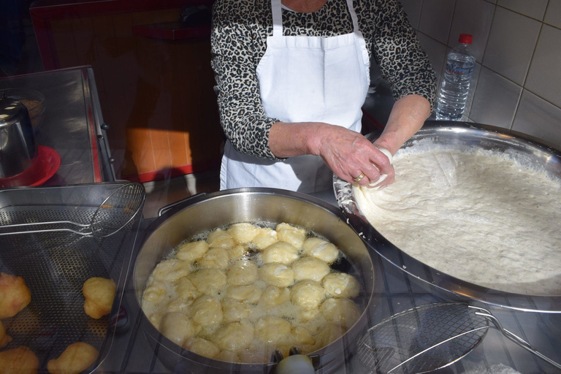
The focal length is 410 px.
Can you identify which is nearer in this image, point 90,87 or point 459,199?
point 459,199

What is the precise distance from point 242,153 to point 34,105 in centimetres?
70

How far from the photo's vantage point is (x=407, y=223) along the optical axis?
1.09 metres

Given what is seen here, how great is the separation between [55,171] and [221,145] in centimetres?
182

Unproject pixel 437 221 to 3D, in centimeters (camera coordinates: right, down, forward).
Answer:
(42, 9, 110)

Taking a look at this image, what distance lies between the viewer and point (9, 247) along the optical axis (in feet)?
2.77

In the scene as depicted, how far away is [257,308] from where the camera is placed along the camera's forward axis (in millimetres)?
887

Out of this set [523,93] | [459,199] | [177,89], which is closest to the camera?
[459,199]

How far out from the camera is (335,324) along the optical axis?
825 mm

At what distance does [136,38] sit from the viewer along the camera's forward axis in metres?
2.71

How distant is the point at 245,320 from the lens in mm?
854

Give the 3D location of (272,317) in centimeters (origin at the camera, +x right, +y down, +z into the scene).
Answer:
(-2, 27, 86)

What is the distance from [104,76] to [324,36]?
1.95 m

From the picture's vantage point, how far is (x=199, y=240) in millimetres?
1077

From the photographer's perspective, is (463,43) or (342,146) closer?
(342,146)

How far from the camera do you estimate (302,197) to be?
1.04 m

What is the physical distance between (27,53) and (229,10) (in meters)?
1.26

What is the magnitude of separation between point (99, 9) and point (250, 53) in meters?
1.74

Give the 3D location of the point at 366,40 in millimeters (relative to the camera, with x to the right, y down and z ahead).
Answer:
(304, -518, 1459)

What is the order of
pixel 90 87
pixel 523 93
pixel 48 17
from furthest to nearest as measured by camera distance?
pixel 48 17 > pixel 90 87 > pixel 523 93

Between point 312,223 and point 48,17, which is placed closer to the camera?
point 312,223

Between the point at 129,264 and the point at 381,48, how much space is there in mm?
1136

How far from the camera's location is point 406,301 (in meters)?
0.79
